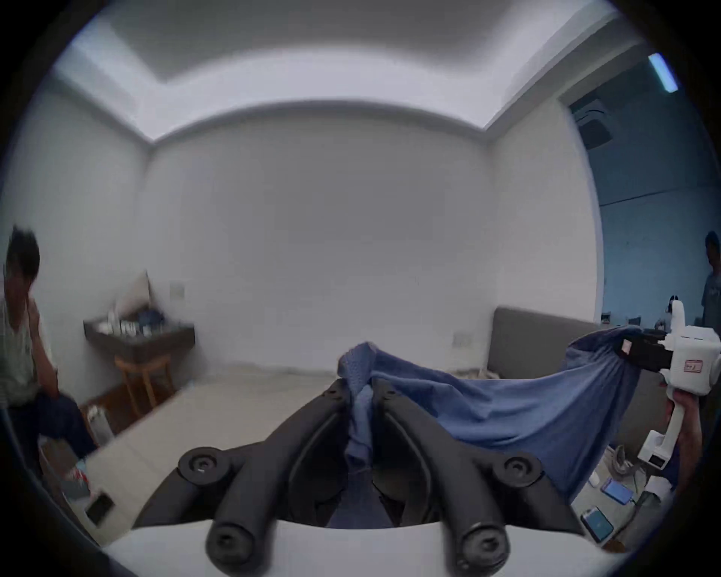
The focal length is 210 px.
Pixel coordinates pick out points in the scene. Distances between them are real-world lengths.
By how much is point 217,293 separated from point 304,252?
0.714 metres

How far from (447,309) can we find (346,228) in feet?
2.908

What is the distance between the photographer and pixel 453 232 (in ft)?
4.571

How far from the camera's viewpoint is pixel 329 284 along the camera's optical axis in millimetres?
1363

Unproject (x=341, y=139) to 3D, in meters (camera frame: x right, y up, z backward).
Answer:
(-0.143, 1.091, -1.311)

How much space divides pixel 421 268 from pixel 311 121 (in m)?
1.396

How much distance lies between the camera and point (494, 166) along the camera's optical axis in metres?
1.377

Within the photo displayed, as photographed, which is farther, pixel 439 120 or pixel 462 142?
pixel 462 142

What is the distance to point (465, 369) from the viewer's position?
1.441 metres

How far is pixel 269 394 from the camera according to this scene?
102.1cm

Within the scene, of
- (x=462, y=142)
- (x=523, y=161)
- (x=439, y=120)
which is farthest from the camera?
(x=462, y=142)

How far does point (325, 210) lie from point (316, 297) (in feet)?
1.888

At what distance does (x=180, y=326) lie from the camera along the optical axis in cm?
122.4

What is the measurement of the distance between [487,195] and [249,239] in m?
1.815

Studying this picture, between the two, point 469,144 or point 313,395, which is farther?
point 469,144

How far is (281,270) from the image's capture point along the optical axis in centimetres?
134.2

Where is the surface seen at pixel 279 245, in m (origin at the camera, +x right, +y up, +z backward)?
(-0.540, 0.294, -1.332)

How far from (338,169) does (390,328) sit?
1143 mm

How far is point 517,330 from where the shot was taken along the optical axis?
44.19 inches

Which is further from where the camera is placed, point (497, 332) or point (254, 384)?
point (497, 332)

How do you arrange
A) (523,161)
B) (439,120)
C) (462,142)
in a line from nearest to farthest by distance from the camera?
(523,161)
(439,120)
(462,142)

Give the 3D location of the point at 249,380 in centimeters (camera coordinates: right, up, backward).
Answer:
(-68.7, -56.4, -113.6)

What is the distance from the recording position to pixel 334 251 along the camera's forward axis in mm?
1356
